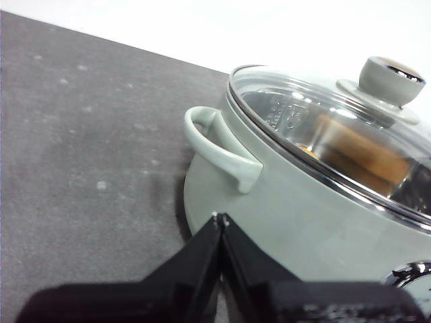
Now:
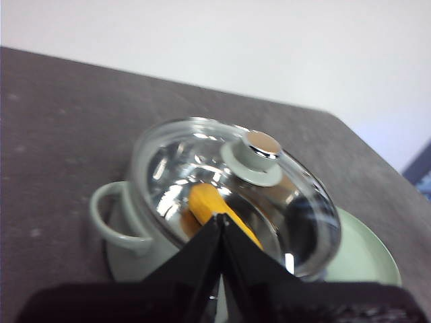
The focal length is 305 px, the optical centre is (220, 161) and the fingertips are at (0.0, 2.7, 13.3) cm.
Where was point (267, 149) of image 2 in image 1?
[408, 71]
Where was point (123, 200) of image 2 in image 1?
[219, 125]
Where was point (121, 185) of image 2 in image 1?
[214, 111]
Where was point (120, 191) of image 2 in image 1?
[215, 117]
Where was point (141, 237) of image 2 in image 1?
[249, 159]
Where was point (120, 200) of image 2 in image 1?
[215, 125]
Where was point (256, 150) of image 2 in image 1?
[397, 70]
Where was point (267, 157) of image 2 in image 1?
[412, 80]
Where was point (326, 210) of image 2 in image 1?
out of view
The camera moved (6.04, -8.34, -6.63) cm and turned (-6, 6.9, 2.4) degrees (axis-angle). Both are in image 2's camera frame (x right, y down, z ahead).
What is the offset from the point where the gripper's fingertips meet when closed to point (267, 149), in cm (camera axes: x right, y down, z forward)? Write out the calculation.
In image 1: (408, 71)
Lens distortion: small
With the camera's turn undone = (408, 71) rotated by (6, -6.9, -2.4) degrees = (362, 35)
Shift in y = 35 - 149 = -114 px
Pixels from centre = 35 - 161 = -126 px
Depth = (focal length * move down - pixels from centre * move ahead) / shift = (305 * (-8.34) - (-126) * (-6.63)) / (-114) = (-2543.7 - 835.38) / (-114) = -3379.08 / (-114) = 29.6 cm
Right of the camera = (x - centre x) * depth / focal length = (267 - 220) * 29.6 / 305 = 4.6 cm
Down from the camera = (y - centre y) * depth / focal length = (149 - 161) * 29.6 / 305 = -1.2 cm
From the fingertips = (right, down, depth) - fingertips = (4.6, -1.2, 29.6) - (0.0, 2.7, 13.3) = (4.6, -3.9, 16.3) cm
Between the fingers? no
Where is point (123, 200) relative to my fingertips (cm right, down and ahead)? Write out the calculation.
In image 1: (219, 125)
Lens distortion: small
With the camera's turn undone = (219, 125) rotated by (6, -6.9, -2.4) degrees = (179, 92)
Shift in y = 92 - 200 = -108 px
Pixels from centre = 92 - 161 = -69 px
Depth = (focal length * move down - pixels from centre * move ahead) / shift = (305 * (-8.34) - (-69) * (-6.63)) / (-108) = (-2543.7 - 457.47) / (-108) = -3001.17 / (-108) = 27.8 cm
Right of the camera = (x - centre x) * depth / focal length = (123 - 220) * 27.8 / 305 = -8.8 cm
Down from the camera = (y - centre y) * depth / focal length = (200 - 161) * 27.8 / 305 = 3.6 cm
From the fingertips = (right, down, depth) - fingertips = (-8.8, 3.6, 27.8) - (0.0, 2.7, 13.3) = (-8.8, 0.9, 14.5) cm
Between the fingers? no
